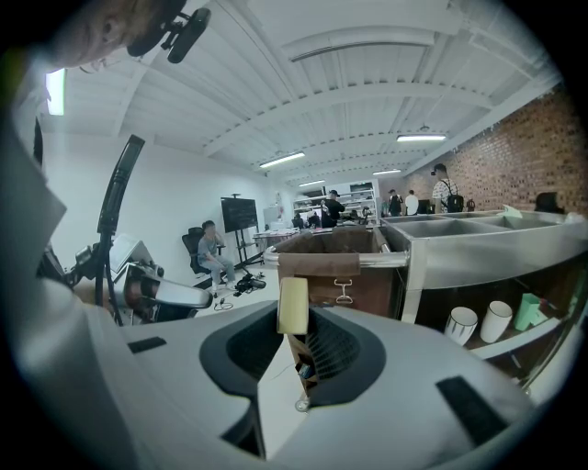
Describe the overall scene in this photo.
This is a wide fisheye view of a bright indoor workspace with a white ceiling, a white wall on the left and a brick wall on the right. A gripper is in the foreground, facing a brown bin and a metal counter with cups on a shelf below it. One person sits on a chair to the left, and several others stand toward the back.
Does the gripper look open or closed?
The gripper looks closed, with its jaws together in the middle.
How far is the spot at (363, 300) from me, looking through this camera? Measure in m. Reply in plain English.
It's about 0.24 m away.
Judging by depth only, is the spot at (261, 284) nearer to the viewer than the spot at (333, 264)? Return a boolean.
False
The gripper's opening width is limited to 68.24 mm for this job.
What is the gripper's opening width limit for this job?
68.24 mm
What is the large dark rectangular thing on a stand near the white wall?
It looks like a large screen or monitor on a stand.
